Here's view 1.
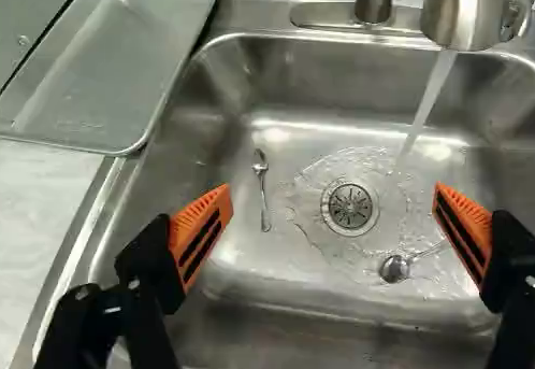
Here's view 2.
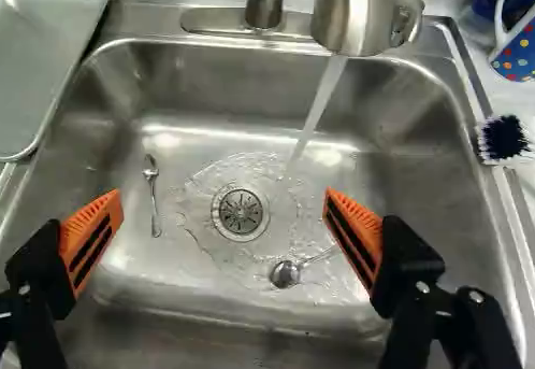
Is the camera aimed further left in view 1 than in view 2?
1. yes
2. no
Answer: 1. yes
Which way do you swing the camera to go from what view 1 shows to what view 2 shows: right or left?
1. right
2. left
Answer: 1. right
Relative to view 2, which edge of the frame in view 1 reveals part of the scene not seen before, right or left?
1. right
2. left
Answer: 2. left
